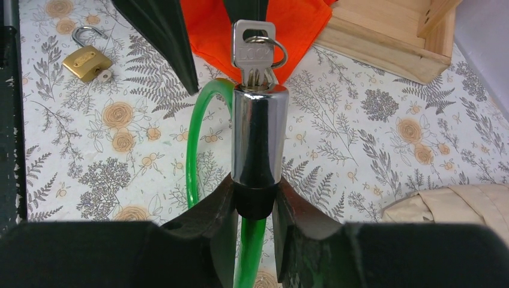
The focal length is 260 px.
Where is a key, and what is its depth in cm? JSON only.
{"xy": [251, 54], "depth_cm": 9.1}
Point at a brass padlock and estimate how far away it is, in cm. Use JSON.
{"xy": [85, 62], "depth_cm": 35.3}
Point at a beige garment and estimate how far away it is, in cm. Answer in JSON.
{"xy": [474, 204], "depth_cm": 31.5}
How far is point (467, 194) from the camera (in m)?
0.33
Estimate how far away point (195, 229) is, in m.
0.07
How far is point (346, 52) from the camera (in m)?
0.42
